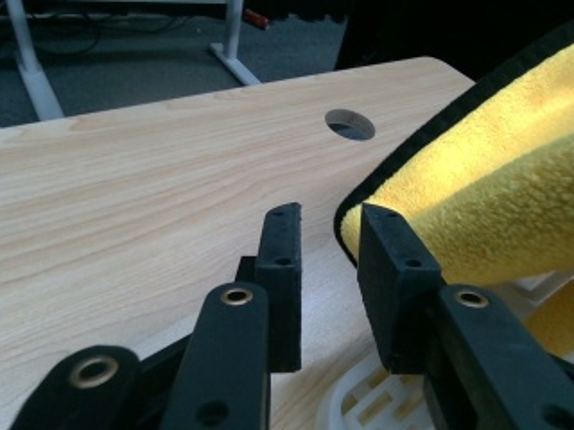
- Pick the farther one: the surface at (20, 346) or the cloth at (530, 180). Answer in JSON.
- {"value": "surface at (20, 346)"}
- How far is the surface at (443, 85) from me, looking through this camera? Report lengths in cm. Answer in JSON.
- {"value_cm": 47.8}
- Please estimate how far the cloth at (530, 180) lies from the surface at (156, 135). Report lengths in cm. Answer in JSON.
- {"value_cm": 25.5}
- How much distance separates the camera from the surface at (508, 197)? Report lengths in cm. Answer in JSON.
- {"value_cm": 11.6}
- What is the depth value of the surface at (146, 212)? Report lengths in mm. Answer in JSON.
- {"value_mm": 244}
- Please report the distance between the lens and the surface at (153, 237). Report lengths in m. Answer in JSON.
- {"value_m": 0.233}
